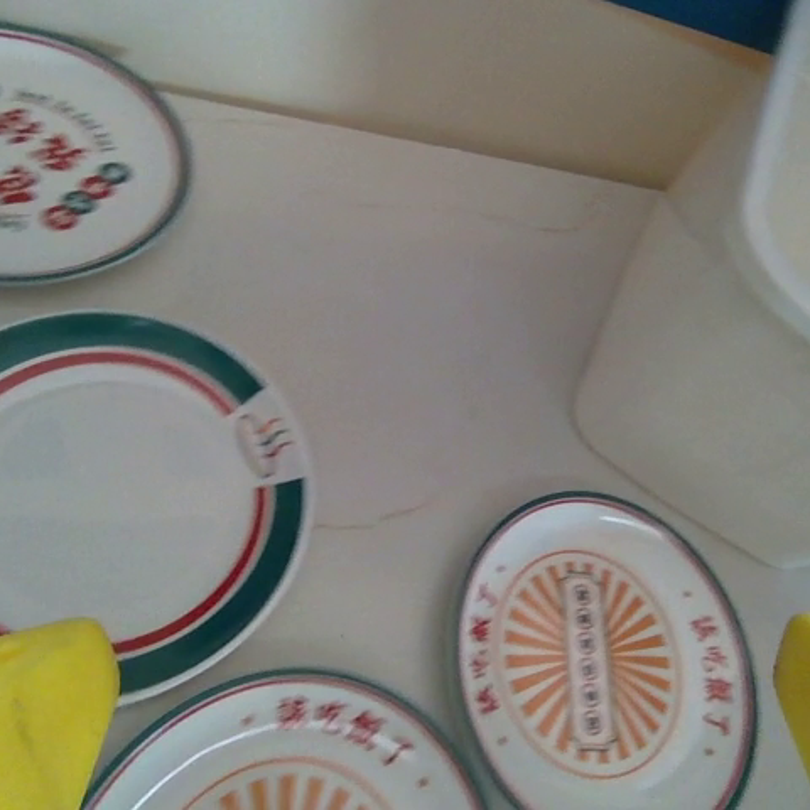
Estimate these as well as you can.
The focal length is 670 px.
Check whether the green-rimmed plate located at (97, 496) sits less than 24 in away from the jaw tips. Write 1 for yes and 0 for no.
1

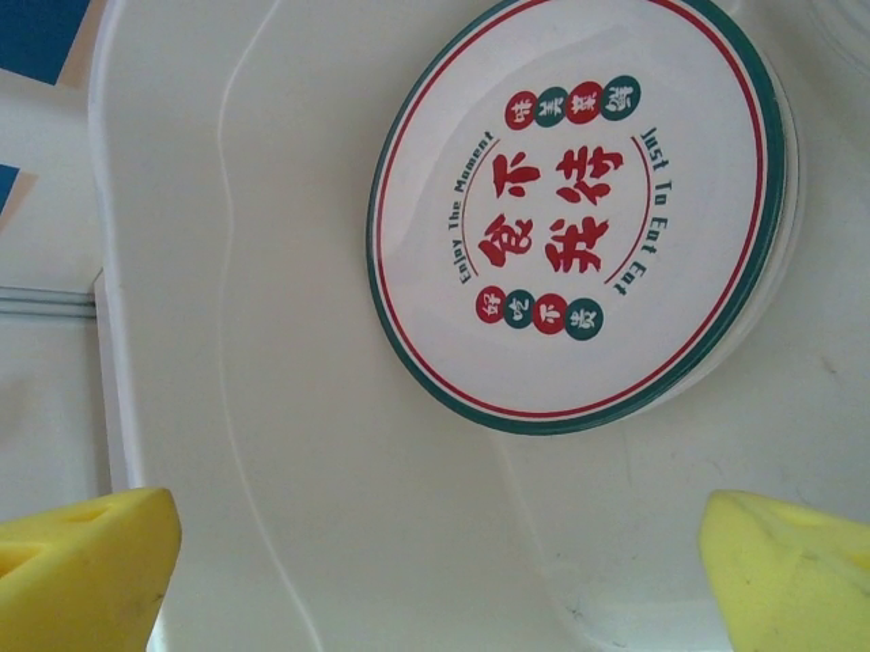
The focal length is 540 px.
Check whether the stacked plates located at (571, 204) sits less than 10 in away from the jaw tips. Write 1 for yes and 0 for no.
1

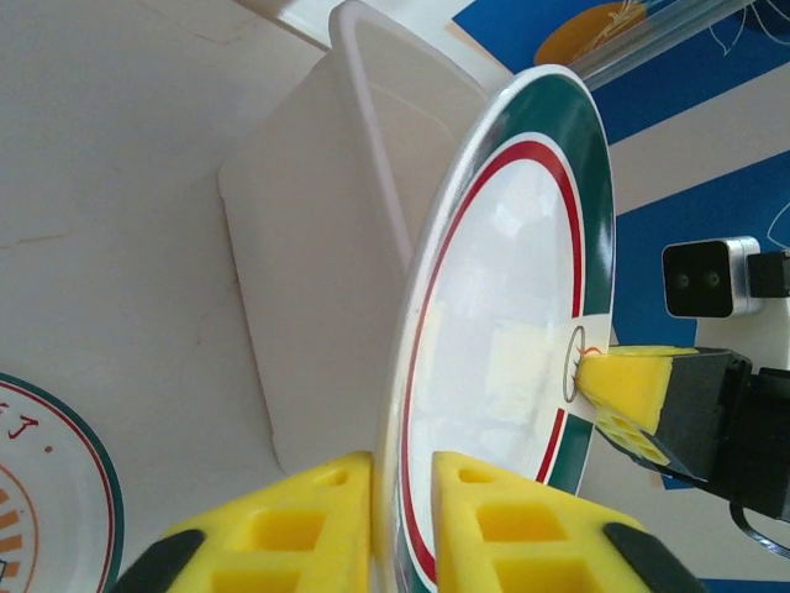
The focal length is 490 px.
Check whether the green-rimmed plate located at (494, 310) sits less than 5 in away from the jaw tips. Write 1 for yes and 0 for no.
1

